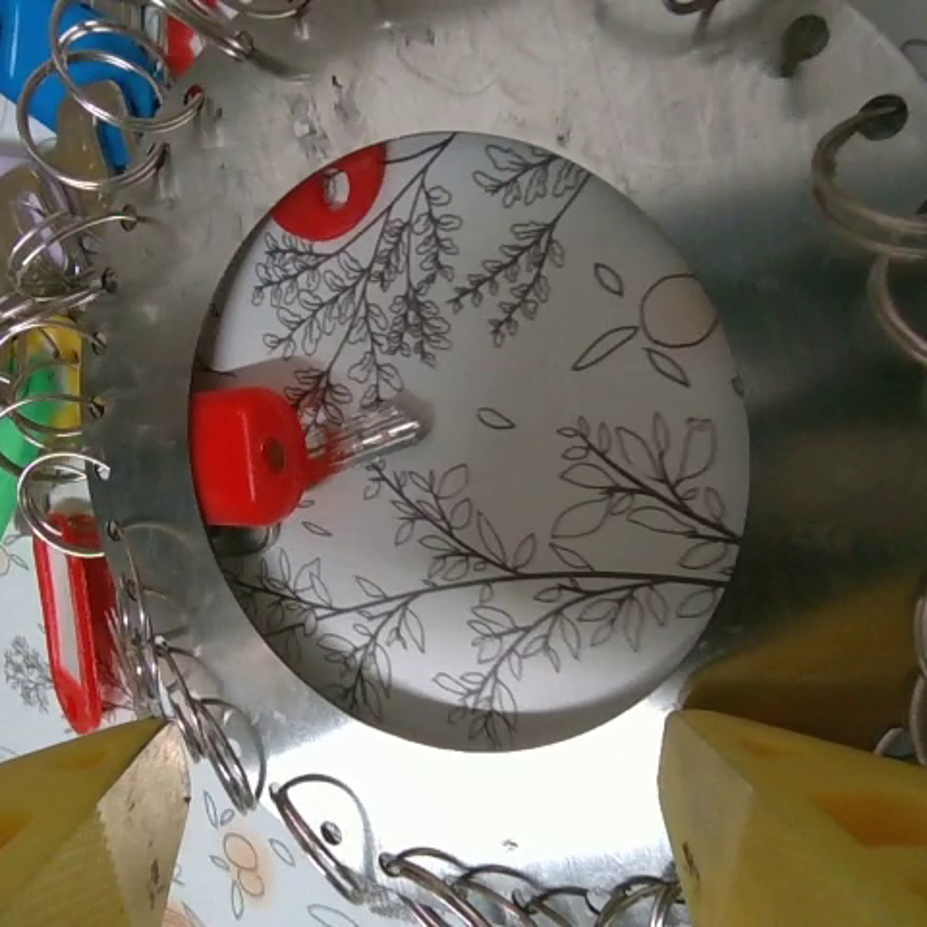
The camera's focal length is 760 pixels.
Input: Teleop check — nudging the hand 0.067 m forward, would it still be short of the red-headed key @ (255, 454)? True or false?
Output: false
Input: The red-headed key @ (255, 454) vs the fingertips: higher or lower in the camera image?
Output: higher
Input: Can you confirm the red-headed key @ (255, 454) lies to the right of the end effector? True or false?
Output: false
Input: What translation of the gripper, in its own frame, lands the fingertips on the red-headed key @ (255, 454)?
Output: left: 0.025 m, up: 0.024 m and forward: 0.036 m
